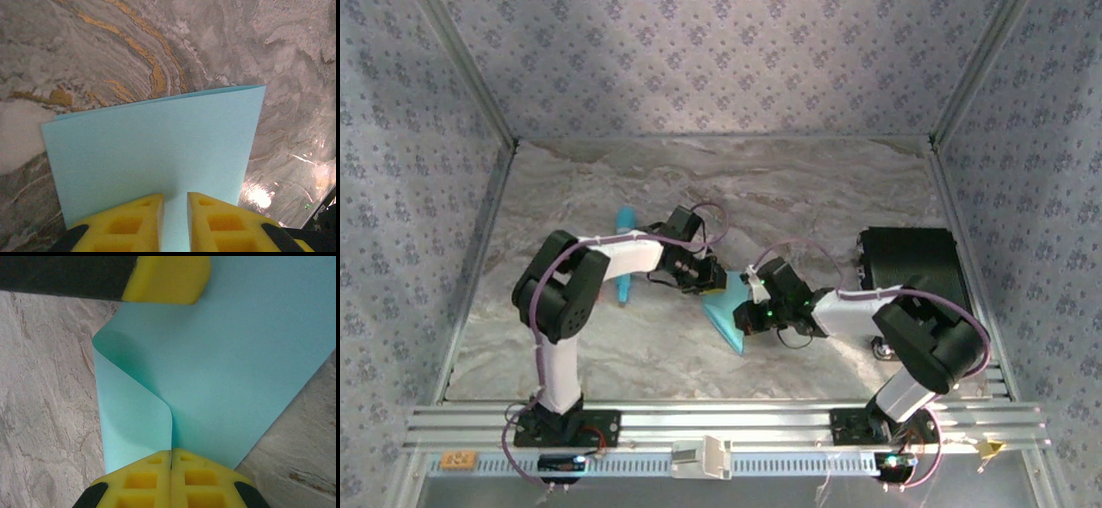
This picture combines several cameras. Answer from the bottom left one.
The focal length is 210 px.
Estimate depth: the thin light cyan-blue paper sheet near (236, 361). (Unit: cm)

It's 8.2 centimeters away.

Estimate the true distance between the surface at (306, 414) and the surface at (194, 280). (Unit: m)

About 0.061 meters apart.

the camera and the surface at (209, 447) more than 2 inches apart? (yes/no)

Yes

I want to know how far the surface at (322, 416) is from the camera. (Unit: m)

That's 0.067 meters.

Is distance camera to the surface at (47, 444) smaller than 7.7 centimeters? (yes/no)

No

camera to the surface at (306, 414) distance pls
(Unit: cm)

7.0 centimeters, roughly.

